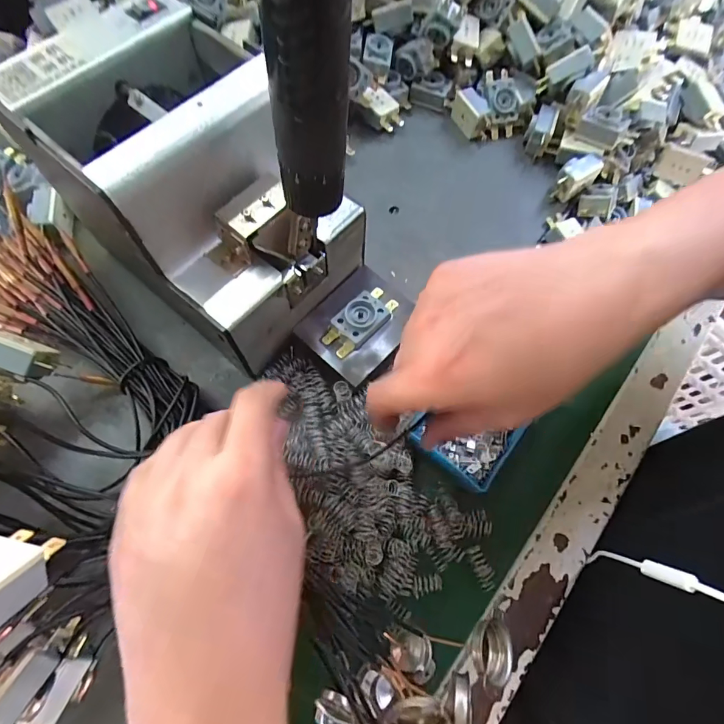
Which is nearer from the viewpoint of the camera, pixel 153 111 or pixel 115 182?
pixel 115 182

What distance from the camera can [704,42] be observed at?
0.46m

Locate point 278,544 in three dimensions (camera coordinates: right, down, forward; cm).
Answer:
(-3.4, 7.4, 17.4)

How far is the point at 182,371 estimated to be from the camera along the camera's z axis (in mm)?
331

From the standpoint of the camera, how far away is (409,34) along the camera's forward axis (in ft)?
1.39

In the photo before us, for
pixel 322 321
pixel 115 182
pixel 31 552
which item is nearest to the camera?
pixel 31 552

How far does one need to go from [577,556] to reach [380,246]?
288mm

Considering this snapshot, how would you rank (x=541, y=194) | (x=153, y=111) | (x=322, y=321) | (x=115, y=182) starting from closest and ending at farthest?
(x=115, y=182)
(x=153, y=111)
(x=322, y=321)
(x=541, y=194)

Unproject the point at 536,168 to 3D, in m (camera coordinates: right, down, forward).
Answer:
(0.166, -0.184, 0.410)

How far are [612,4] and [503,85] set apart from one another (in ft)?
0.49

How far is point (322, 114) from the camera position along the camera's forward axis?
0.620 ft

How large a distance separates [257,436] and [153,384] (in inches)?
5.75

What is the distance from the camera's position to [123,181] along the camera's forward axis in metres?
0.21

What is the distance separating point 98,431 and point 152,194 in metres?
0.18

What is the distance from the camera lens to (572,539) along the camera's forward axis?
12.57 inches

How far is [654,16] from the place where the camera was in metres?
0.45

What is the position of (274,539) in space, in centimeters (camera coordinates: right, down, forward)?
(-3.5, 7.2, 17.4)

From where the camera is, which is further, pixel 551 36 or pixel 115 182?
pixel 551 36

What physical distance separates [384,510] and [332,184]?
8.41 inches

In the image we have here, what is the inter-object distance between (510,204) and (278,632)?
1.237 feet

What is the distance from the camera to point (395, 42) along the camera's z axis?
42.8 cm

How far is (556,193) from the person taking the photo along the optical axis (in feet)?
1.29

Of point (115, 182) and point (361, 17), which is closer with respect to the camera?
point (115, 182)
